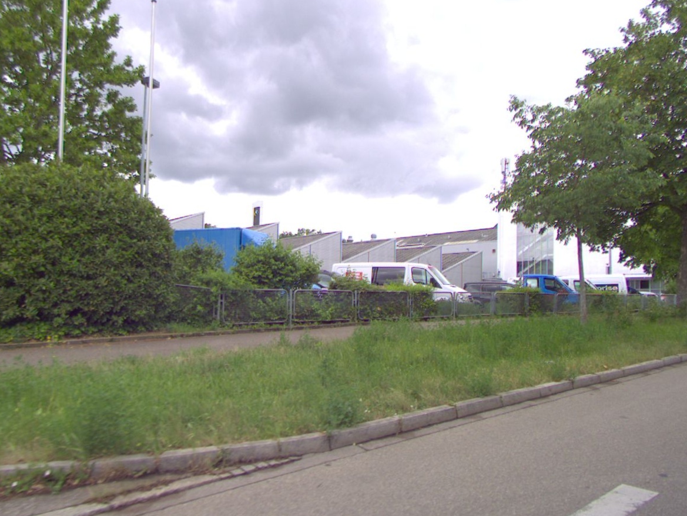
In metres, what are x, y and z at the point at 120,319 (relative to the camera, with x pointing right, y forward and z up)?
(-4.32, 10.75, -1.14)

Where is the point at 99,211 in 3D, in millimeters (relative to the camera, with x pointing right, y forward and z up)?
(-4646, 10584, 867)

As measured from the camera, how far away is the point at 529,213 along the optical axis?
45.9ft

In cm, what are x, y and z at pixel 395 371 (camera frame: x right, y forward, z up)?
(67, 811, -148)

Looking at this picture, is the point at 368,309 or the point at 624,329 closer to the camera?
the point at 624,329

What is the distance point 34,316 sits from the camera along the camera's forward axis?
980 cm

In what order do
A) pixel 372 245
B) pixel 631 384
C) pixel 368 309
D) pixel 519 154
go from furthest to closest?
pixel 372 245
pixel 368 309
pixel 519 154
pixel 631 384

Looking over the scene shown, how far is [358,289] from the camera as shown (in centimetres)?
1648

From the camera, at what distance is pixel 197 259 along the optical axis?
14.2 m

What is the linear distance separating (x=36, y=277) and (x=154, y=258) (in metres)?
2.35

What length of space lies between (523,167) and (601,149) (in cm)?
167

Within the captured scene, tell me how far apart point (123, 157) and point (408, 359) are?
13636mm

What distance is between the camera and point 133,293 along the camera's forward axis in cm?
1101

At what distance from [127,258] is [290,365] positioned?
505 cm

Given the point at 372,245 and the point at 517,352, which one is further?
the point at 372,245

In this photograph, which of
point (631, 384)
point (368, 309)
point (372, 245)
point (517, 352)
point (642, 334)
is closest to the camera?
point (631, 384)

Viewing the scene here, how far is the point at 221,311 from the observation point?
1292cm

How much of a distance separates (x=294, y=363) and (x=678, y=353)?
8.43 m

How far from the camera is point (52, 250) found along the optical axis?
978 cm

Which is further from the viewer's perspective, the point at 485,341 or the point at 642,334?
the point at 642,334

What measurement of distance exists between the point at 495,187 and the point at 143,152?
11.6 meters

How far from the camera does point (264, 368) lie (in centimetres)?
770

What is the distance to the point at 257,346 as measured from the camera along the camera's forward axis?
9413 mm
